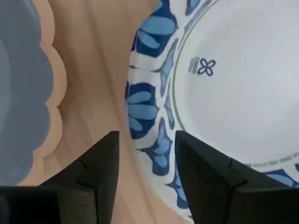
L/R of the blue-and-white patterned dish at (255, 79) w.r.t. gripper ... Right.
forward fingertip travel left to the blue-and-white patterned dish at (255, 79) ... 5.3 cm.
